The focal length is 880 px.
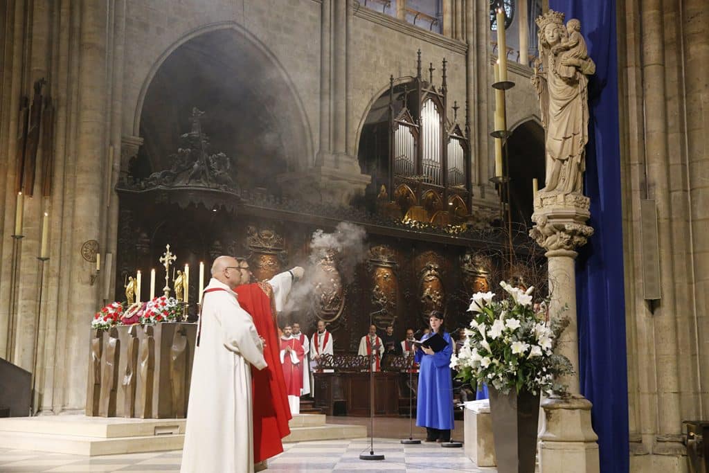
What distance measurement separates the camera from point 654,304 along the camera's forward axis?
688cm

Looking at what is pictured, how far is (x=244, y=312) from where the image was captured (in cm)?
603

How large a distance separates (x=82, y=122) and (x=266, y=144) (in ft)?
22.6

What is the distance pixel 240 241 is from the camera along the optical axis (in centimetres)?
1667

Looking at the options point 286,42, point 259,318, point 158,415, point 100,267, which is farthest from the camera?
point 286,42

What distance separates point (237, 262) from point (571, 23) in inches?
124

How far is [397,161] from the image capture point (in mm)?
20344

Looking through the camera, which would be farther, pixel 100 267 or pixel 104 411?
pixel 100 267

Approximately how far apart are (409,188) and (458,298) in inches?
111

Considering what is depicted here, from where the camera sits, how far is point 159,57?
671 inches

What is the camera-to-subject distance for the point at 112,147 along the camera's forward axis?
49.3ft

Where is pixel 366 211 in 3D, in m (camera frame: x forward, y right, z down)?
(19.17, 0.26, -0.54)

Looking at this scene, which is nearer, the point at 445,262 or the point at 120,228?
the point at 120,228

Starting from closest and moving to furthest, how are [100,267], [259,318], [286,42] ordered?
[259,318]
[100,267]
[286,42]

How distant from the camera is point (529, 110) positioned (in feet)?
81.1

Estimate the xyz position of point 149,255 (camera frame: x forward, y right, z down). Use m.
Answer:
(15.25, -3.55, 0.32)

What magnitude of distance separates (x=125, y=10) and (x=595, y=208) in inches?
475

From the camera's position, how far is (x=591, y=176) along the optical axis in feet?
22.7

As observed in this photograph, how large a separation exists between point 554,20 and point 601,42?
448mm

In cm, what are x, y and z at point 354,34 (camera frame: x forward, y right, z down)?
(2039, -1, -470)

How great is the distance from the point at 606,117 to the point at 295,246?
36.9ft

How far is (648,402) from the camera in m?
6.79

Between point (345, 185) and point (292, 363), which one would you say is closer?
point (292, 363)
